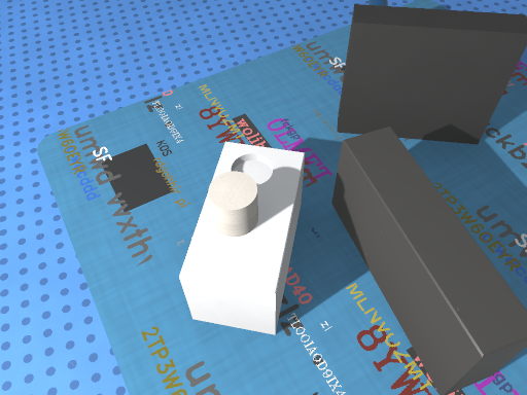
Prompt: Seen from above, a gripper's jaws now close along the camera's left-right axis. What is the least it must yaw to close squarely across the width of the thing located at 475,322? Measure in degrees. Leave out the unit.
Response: 19

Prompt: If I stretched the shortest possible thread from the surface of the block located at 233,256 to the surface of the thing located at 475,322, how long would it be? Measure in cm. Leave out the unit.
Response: 2.1

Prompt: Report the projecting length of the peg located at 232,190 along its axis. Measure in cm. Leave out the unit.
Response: 2.4

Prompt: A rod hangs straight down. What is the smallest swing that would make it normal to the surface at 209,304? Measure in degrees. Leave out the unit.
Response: 90

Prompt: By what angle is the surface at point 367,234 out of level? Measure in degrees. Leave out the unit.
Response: 90

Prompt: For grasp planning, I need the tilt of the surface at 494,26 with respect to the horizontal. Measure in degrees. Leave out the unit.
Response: 1

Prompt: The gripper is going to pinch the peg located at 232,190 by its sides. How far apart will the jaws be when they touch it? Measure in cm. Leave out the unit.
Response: 2.4

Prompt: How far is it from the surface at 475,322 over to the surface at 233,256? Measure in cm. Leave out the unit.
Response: 11.6

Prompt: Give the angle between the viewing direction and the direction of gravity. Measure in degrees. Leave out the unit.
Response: 37

